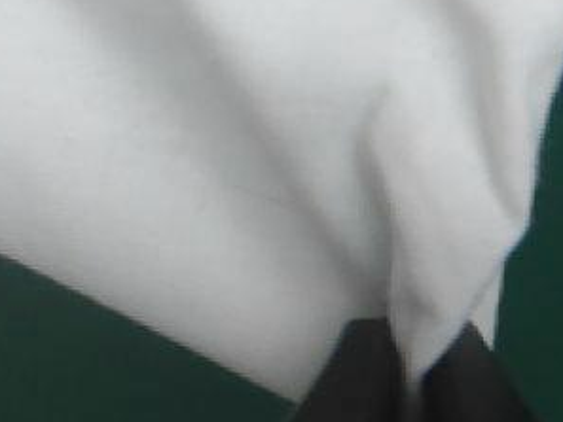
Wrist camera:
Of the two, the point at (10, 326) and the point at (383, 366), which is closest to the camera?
point at (383, 366)

